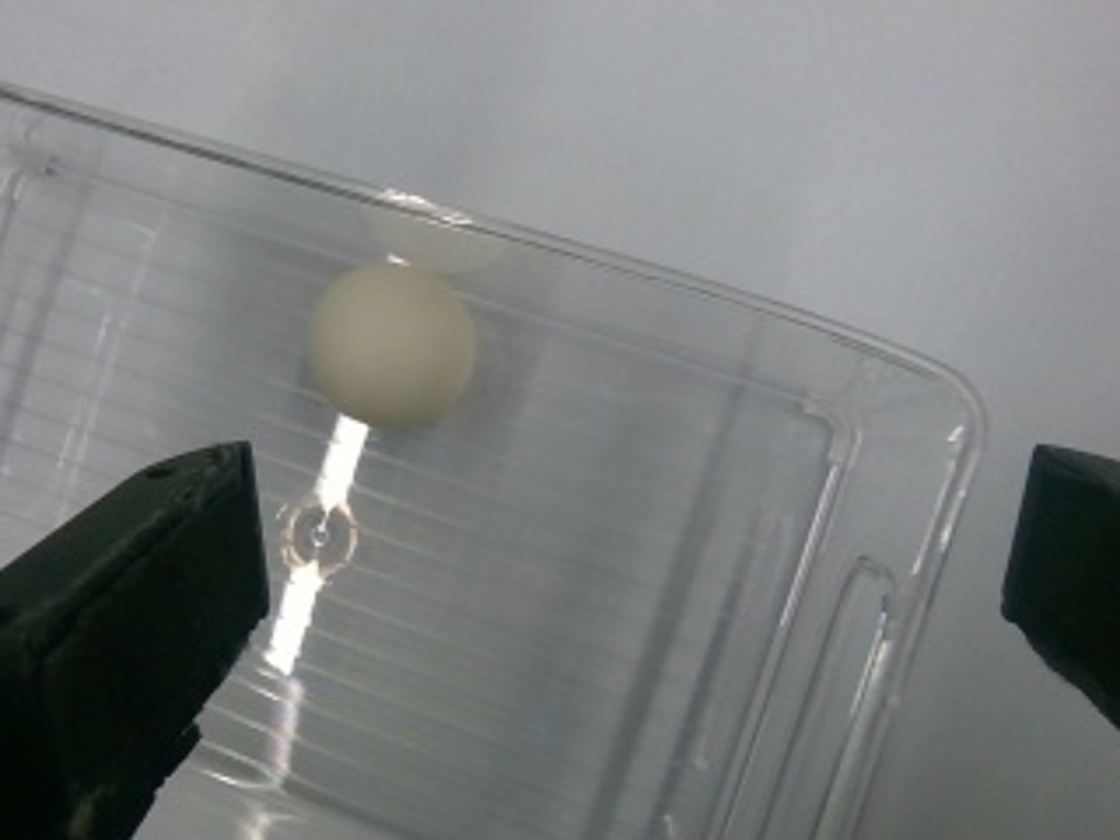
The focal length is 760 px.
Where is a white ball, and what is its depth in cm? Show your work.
Location: (390, 323)
Edge pixels: (309, 346), (474, 346)
Apparent size = 474 - 309 = 165 px
Real size ~ 4.8 cm
Depth = focal length * real size / apparent size = 760 * 4.8 / 165 = 22.1 cm
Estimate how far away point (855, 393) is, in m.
0.206
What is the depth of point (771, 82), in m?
0.208
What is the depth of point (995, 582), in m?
0.203
